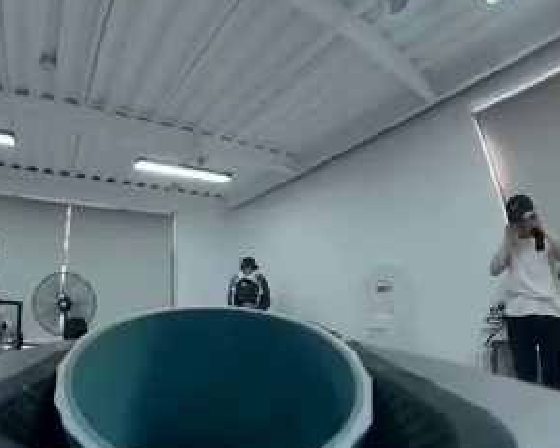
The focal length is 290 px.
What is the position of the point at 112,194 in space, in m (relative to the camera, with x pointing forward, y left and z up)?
(4.618, 2.959, 0.508)

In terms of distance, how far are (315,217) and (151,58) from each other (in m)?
3.120

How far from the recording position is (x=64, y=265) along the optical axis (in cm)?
406.2

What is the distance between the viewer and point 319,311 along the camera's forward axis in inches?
167.90

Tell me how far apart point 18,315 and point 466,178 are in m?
5.559

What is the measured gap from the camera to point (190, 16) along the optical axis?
180.9 centimetres

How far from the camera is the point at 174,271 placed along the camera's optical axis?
527.5 cm

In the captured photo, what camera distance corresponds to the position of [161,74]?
2340mm

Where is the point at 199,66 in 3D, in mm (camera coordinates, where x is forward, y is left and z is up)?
(2355, 685, 1438)

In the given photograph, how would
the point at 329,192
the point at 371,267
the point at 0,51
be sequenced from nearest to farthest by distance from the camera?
the point at 0,51, the point at 371,267, the point at 329,192

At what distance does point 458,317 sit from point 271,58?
311.6cm

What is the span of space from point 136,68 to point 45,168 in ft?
9.769

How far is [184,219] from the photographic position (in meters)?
5.473

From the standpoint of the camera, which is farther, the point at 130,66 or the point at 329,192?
the point at 329,192

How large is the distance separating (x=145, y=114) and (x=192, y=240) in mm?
3062

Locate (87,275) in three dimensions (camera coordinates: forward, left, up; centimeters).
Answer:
(429.7, 324.3, -95.5)

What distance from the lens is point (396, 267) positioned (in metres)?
3.450

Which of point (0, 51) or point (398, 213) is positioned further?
point (398, 213)

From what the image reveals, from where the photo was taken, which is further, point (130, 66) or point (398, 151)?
point (398, 151)

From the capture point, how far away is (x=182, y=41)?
2024mm

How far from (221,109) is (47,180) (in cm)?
337.8

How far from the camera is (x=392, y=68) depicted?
240.6 centimetres

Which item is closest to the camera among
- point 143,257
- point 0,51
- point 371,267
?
point 0,51
